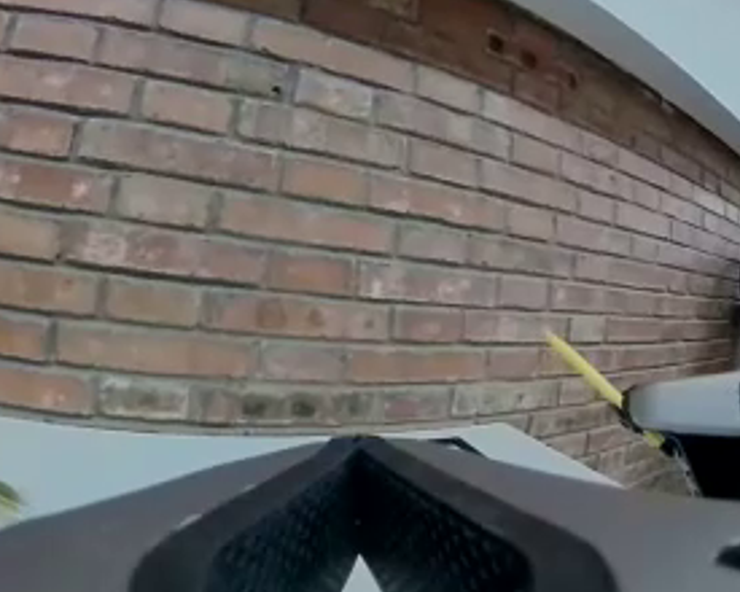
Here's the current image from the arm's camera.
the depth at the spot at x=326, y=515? Roughly 10 cm from the viewpoint.
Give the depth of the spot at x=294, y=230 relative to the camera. The spot at x=294, y=230 sits about 49 cm away.
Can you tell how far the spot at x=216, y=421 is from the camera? Looks like 48 cm.
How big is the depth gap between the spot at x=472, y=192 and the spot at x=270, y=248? The gap is 11 cm.
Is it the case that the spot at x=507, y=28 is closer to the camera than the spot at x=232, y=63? No
